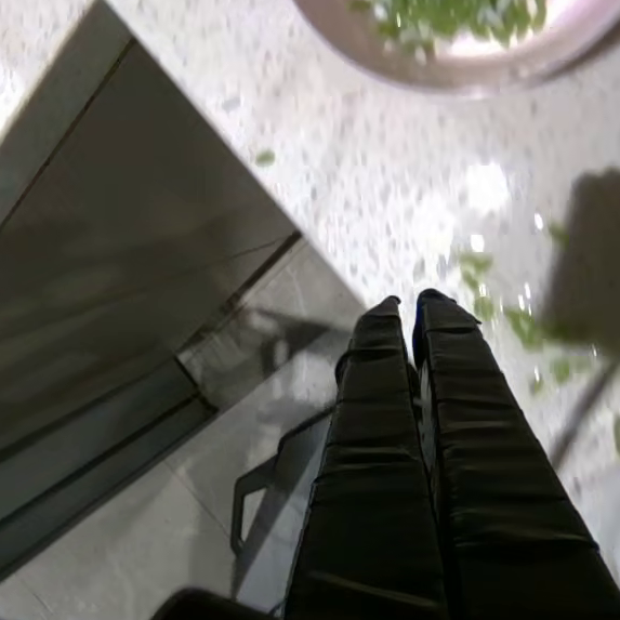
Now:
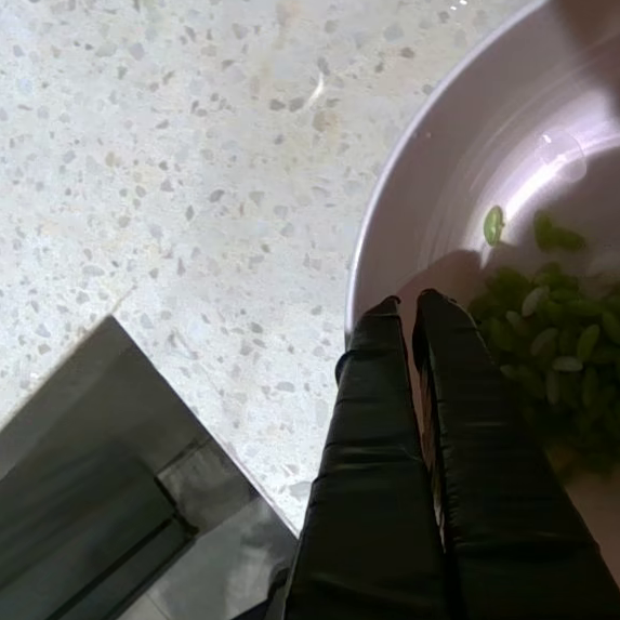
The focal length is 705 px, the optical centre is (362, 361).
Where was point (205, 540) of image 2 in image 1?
[224, 418]
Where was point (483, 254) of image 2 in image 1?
out of view
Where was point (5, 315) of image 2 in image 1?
[29, 4]
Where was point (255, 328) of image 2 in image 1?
out of view
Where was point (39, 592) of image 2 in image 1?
[75, 443]
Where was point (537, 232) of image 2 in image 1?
out of view
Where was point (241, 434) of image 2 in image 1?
[189, 70]
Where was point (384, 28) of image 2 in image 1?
out of view
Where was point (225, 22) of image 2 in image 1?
out of view
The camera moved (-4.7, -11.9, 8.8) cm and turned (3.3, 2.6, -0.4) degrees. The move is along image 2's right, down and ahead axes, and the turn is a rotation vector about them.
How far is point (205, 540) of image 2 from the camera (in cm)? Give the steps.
Same point in image 1: (224, 418)
Lens distortion: small
With the camera's turn undone = (224, 418) rotated by (-3.3, -2.6, 0.4) degrees = (189, 459)
Parallax in y = 459 - 540 = -81 px
Pixels from centre = 459 - 361 = 98 px
Depth = (focal length * move down - pixels from centre * move ahead) / parallax = (705 * (-11.9) - 98 * 8.8) / (-81) = (-8389.5 - 862.4) / (-81) = -9251.9 / (-81) = 114.2 cm
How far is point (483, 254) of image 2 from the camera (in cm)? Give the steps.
Same point in image 1: out of view, so can't triangulate
Estimated depth ≈ 15.6 cm
